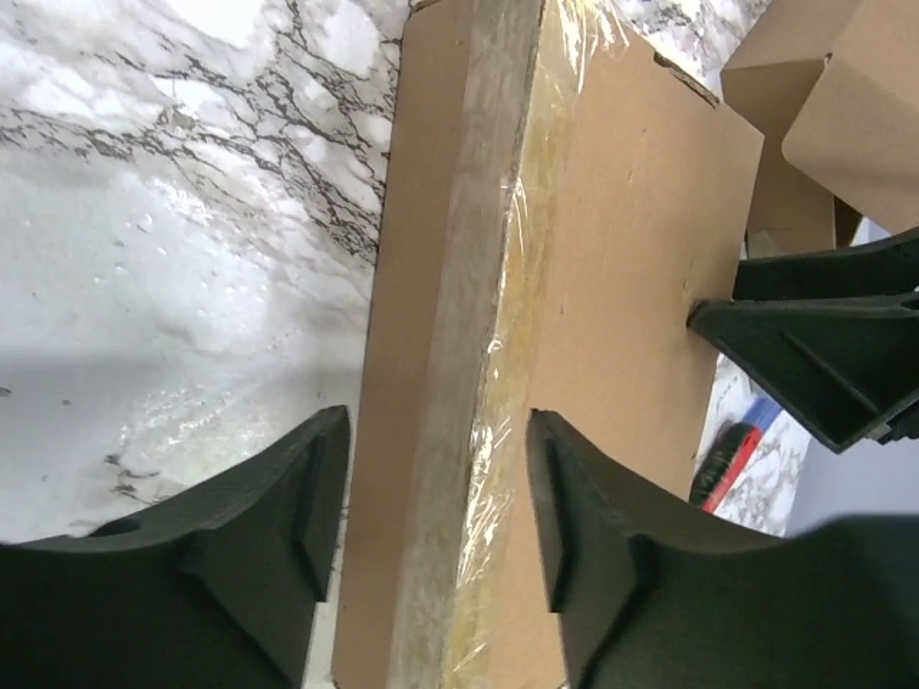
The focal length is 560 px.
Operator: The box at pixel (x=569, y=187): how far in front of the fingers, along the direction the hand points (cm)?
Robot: Roughly 7.2 centimetres.
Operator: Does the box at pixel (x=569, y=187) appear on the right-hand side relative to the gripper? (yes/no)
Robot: Yes.
